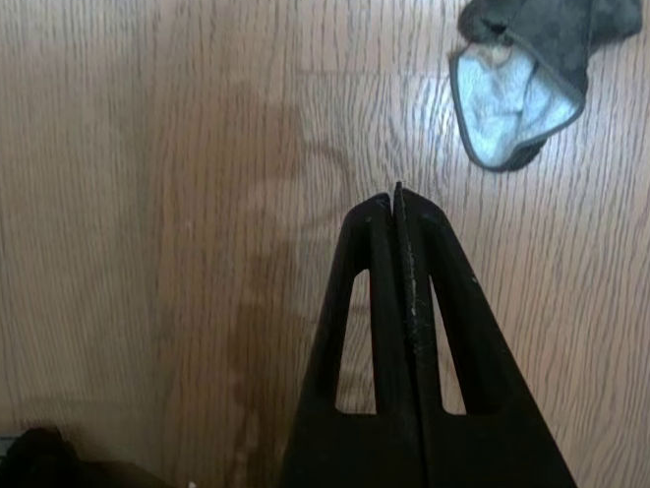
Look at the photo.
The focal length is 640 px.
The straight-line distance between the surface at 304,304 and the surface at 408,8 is 25.7 centimetres.
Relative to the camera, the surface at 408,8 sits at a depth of 48.7 centimetres.
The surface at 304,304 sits 54.9 centimetres from the camera.
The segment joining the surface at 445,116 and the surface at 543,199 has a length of 10.6 centimetres.
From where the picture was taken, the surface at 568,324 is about 54.2 centimetres away.
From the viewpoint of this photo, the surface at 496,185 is 51.6 centimetres away.
